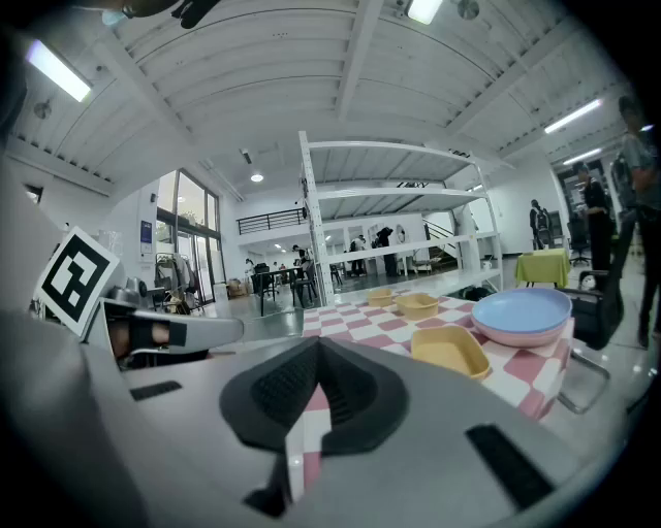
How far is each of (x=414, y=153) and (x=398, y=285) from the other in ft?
4.25

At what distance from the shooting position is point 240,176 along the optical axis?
5.05 m

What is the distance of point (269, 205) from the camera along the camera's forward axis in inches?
234.81

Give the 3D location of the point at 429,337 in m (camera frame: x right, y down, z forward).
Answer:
(0.235, 0.166, 0.284)

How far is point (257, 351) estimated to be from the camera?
0.270 ft

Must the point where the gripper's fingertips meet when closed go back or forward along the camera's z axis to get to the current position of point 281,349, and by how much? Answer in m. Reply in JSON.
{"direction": "back", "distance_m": 0.019}

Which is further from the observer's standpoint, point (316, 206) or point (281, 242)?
point (281, 242)

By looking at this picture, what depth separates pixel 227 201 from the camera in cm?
566.4

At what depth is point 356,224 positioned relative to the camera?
6.18 meters

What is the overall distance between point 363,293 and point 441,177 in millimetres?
1861

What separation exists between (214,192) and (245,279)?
4009 mm

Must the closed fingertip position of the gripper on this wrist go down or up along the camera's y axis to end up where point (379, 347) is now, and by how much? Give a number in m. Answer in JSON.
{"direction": "down", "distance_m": 0.154}

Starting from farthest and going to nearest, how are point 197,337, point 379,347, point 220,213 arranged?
point 220,213, point 379,347, point 197,337

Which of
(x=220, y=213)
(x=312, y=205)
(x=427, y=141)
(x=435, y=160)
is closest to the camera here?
(x=312, y=205)

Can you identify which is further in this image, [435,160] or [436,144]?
[436,144]

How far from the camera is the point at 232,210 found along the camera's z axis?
568.0cm

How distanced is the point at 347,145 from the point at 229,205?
20.726ft

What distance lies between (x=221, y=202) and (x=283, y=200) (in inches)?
104.21

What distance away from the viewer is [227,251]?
5.62 metres

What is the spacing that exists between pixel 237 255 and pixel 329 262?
581.9 centimetres

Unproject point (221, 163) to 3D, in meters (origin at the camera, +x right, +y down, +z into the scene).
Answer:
(-3.271, -3.231, 4.037)

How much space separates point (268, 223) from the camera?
5.83 m

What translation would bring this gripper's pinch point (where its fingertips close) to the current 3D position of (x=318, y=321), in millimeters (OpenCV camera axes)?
(-8, 185, 501)

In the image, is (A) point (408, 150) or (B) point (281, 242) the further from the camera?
(B) point (281, 242)

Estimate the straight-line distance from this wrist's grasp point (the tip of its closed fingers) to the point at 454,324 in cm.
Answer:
44.6

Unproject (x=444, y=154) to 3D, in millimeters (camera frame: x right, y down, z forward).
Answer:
(1201, -1067, 1110)

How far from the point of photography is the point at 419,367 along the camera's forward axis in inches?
2.41
